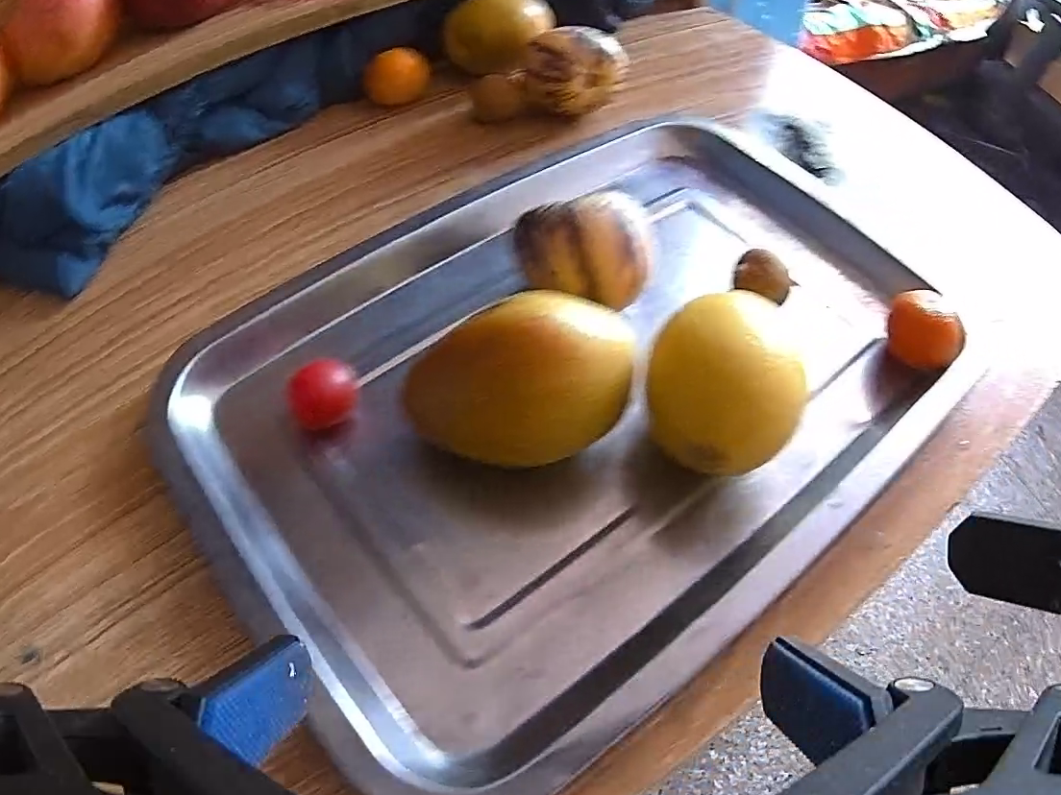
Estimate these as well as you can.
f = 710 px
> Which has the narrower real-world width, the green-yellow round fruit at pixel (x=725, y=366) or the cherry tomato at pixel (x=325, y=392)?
the cherry tomato
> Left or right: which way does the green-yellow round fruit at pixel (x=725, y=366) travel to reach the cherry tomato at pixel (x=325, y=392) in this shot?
left
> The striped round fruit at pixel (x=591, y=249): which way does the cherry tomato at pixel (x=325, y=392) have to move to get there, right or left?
right
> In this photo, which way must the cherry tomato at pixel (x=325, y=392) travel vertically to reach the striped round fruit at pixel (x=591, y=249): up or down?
up
